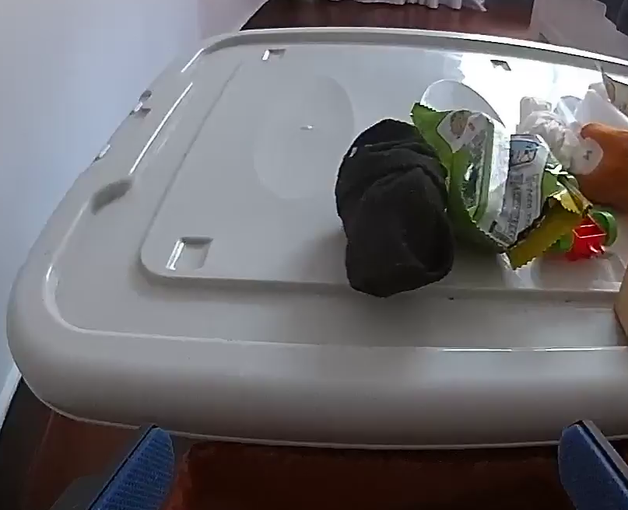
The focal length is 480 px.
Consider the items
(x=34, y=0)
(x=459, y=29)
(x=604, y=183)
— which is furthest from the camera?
(x=459, y=29)

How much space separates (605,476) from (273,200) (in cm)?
22.6

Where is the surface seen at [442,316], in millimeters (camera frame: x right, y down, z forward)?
(57, 27, 206)

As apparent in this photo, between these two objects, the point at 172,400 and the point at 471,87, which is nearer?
the point at 172,400

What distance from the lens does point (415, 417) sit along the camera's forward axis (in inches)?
6.76

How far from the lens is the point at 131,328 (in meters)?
0.209

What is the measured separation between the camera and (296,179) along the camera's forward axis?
0.945 ft

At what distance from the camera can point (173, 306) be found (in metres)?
0.219

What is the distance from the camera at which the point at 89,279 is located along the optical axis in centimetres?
23.5

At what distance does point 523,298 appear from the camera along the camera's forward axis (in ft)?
0.694

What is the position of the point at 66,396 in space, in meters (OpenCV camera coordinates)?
(-0.113, 0.060, 0.188)

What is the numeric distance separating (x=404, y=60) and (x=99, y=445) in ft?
1.801

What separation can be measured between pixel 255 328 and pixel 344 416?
5.7 cm

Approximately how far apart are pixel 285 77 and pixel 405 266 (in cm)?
28.1

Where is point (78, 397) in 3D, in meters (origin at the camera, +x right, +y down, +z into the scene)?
(-0.106, 0.060, 0.187)

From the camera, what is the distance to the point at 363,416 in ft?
0.570

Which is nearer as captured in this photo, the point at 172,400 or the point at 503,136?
the point at 172,400

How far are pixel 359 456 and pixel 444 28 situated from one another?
1781 mm

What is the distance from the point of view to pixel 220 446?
0.213 meters

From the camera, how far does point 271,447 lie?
21.1cm

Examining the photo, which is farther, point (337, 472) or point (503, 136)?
point (503, 136)

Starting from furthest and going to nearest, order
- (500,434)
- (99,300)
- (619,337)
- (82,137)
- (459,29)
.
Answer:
(459,29), (82,137), (99,300), (619,337), (500,434)

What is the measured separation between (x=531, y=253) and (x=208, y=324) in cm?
15.3
